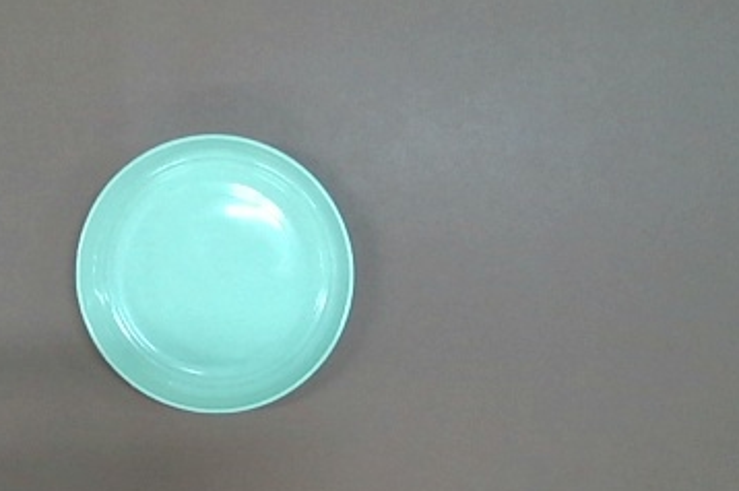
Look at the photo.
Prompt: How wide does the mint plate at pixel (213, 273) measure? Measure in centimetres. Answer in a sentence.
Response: Width-wise, the mint plate at pixel (213, 273) comes in at 19.7 centimetres.

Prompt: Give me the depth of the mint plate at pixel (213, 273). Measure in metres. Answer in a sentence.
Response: The distance between the lens and the mint plate at pixel (213, 273) is 0.587 metres.

